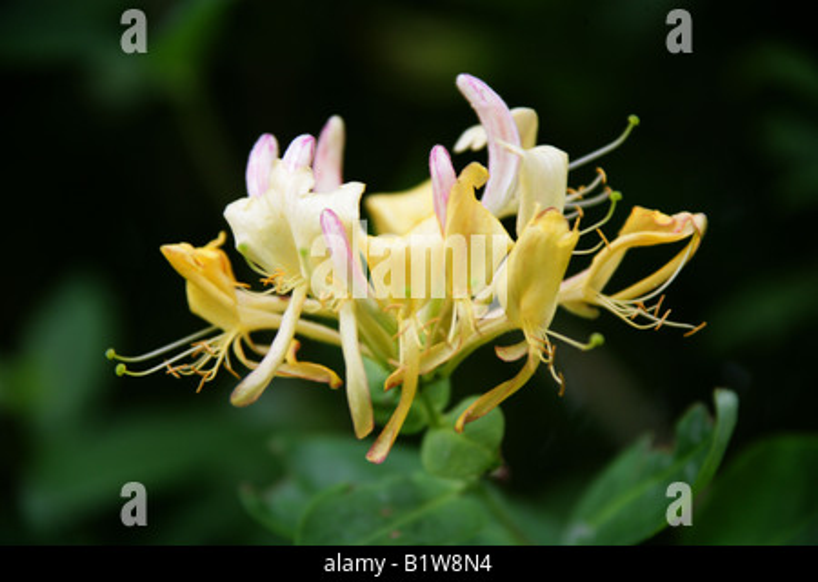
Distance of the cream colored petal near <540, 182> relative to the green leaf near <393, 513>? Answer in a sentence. The direct distance between the green leaf near <393, 513> and the cream colored petal near <540, 182> works out to 5.7 centimetres.
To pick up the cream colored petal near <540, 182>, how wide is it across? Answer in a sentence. The span of the cream colored petal near <540, 182> from edge to edge is 0.6 centimetres.
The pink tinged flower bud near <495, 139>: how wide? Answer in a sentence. From the image, the width of the pink tinged flower bud near <495, 139> is estimated at 0.4 centimetres.
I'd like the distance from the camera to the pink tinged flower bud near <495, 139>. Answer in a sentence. The camera depth at the pink tinged flower bud near <495, 139> is 19.1 centimetres.
